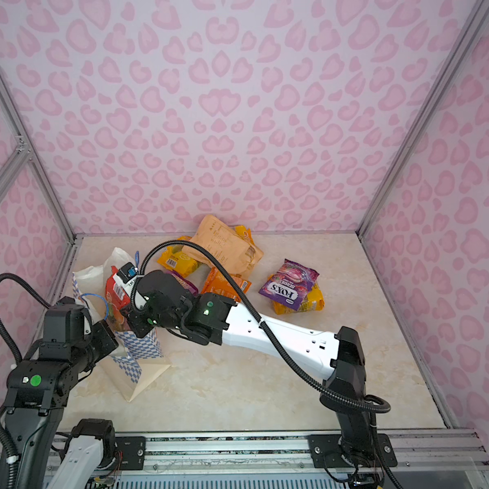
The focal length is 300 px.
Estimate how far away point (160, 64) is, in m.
0.809
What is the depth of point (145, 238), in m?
1.221
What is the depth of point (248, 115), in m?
0.914
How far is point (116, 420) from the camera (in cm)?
80.0
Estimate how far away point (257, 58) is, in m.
0.808
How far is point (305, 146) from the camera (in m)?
0.989
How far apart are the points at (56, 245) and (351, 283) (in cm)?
110.5
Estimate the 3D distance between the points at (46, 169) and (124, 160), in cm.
26.8
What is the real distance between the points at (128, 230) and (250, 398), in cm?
78.0
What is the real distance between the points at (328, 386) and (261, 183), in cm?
78.0
